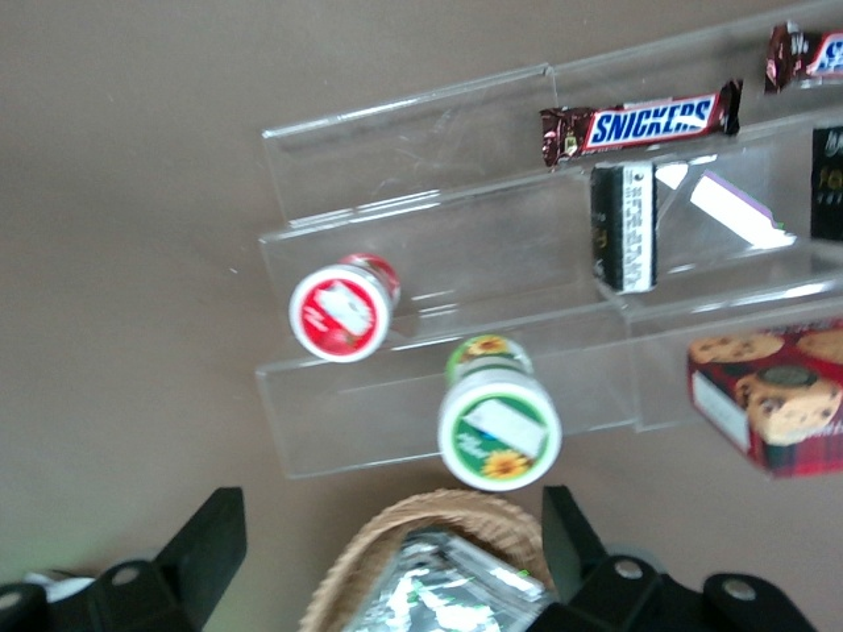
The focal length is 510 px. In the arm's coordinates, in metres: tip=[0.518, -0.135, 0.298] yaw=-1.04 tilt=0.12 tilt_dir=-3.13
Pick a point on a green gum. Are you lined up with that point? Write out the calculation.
Green gum: pixel (497, 419)
Going straight down, the gripper lands at: (437, 298)
Error right in the picture: about 0.036 m
Error up in the picture: about -0.011 m
Picture right, in the arm's axes = (cos(yaw), sin(yaw)) = (cos(-1.04), sin(-1.04)) = (0.506, -0.862)
Picture up, in the arm's axes = (-sin(yaw), cos(yaw)) = (0.862, 0.506)
Move = error right * picture right + error up * picture up = 0.036 * (0.506, -0.862) + (-0.011) * (0.862, 0.506) = (0.009, -0.037) m
Target = tip + move = (0.518, -0.135) + (0.009, -0.037) = (0.527, -0.172) m
Distance to move = sqrt(0.009^2 + (-0.037)^2) = 0.038 m
Lined up (within 0.02 m)? 0.038 >= 0.02, so no
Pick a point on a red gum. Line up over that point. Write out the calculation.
Red gum: pixel (343, 311)
Going straight down, the gripper lands at: (437, 298)
Error right in the picture: about -0.046 m
Error up in the picture: about 0.027 m, after correcting for the viewing angle (in raw pixels, the point is below the landing spot)
Picture right, in the arm's axes = (cos(yaw), sin(yaw)) = (cos(-1.04), sin(-1.04)) = (0.506, -0.862)
Picture up, in the arm's axes = (-sin(yaw), cos(yaw)) = (0.862, 0.506)
Move = error right * picture right + error up * picture up = -0.046 * (0.506, -0.862) + 0.027 * (0.862, 0.506) = (0.000, 0.053) m
Target = tip + move = (0.518, -0.135) + (0.000, 0.053) = (0.518, -0.082) m
Distance to move = sqrt(0.000^2 + 0.053^2) = 0.053 m
Already lined up (within 0.02 m)? 0.053 >= 0.02, so no
